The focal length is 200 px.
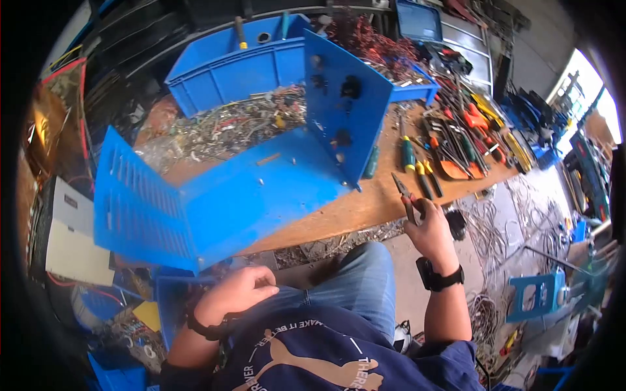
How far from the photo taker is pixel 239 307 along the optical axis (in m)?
0.26

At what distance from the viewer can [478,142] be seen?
48.9 cm

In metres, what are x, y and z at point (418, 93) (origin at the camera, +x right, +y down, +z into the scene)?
(0.298, -0.310, 0.504)

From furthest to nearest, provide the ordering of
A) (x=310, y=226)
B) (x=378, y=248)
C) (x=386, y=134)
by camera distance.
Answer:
1. (x=378, y=248)
2. (x=386, y=134)
3. (x=310, y=226)

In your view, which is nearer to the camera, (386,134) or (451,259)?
(451,259)

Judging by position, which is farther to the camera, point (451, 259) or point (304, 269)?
point (304, 269)

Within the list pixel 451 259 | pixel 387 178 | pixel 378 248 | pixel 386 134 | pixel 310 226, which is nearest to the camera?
pixel 451 259

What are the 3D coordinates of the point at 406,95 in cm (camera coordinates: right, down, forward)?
(26.1, -29.9, 51.5)

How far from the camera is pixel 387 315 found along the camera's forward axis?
44.1 centimetres

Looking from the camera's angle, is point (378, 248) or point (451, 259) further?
point (378, 248)

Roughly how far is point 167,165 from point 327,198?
46.0cm

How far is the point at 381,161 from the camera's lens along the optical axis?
47.1 centimetres

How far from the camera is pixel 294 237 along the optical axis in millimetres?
395

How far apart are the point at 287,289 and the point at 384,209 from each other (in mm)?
356

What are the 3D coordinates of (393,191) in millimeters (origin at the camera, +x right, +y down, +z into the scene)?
(166, -7, 438)

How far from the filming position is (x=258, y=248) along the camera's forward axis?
0.39 m

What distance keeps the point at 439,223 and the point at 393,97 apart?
404 mm

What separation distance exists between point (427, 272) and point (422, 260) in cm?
2.7

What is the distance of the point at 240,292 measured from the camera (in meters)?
0.27

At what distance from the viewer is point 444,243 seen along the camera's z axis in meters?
0.28

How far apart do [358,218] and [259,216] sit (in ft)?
0.67

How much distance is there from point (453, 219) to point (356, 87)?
113.7cm

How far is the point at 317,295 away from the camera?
0.49 metres
